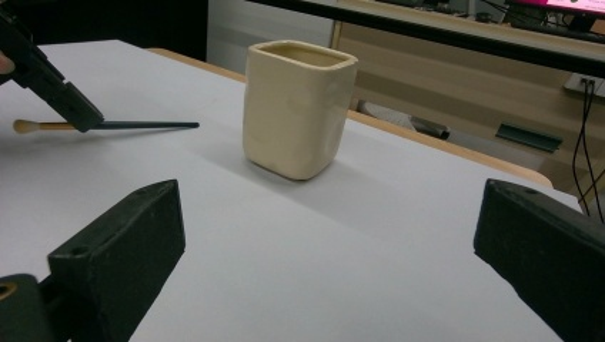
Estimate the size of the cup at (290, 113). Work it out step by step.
Actual size ≈ 12.9 cm
Edges: (278, 173), (306, 43)
Size in pixels = √((306 - 278)² + (173 - 43)²) = 133 px
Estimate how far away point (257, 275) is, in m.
0.193
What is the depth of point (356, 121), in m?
0.444
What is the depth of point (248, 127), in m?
0.282
